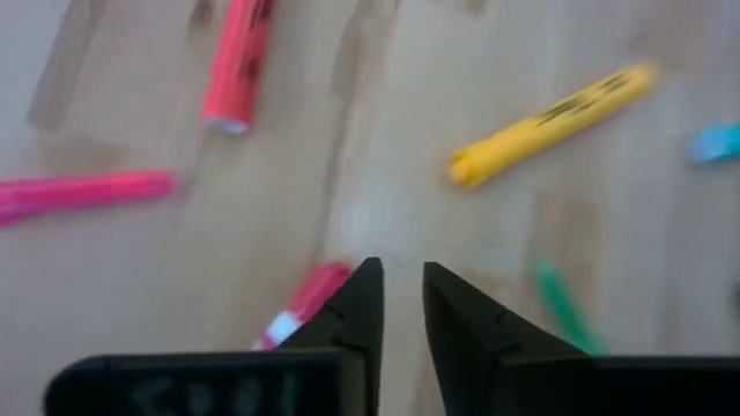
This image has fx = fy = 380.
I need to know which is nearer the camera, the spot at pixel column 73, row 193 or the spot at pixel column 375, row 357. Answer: The spot at pixel column 375, row 357
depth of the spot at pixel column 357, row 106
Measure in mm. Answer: 164 millimetres
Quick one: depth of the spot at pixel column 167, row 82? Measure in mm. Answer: 148 millimetres
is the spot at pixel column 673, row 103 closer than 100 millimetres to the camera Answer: No
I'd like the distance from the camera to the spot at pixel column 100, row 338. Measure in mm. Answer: 135 millimetres
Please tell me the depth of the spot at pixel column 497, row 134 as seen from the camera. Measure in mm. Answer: 166 millimetres
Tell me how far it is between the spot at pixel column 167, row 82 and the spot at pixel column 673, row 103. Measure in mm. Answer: 253 millimetres
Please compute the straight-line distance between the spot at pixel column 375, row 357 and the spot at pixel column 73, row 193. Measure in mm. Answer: 127 millimetres
